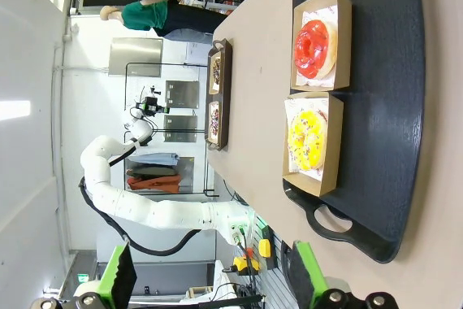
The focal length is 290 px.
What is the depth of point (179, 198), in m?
4.597
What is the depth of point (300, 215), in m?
0.515
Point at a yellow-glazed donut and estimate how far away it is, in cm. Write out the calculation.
Location: (307, 130)
Edges: (307, 110), (307, 170)
Span in the image = 170 - 110 = 60 px
Actual span ≈ 9.2 cm
Distance = focal length * actual span / span in the image = 290 * 9.2 / 60 = 44.5 cm
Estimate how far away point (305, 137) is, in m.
0.428
